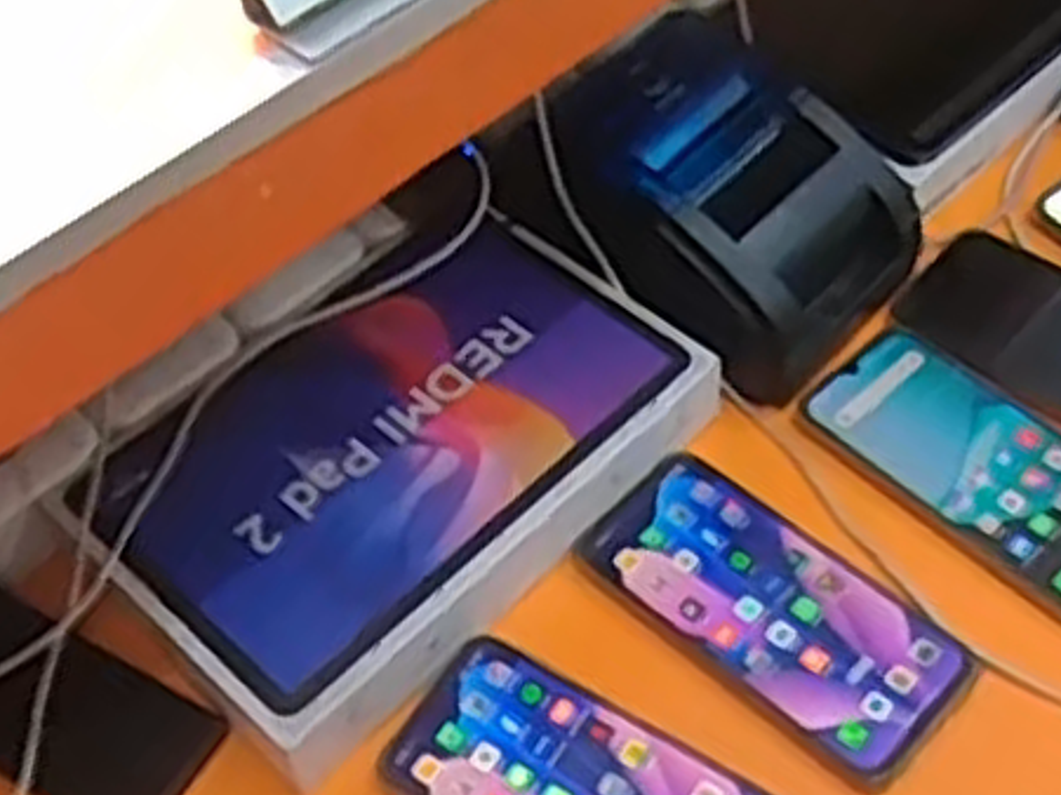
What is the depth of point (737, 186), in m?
0.70
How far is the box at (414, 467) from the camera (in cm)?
69.5
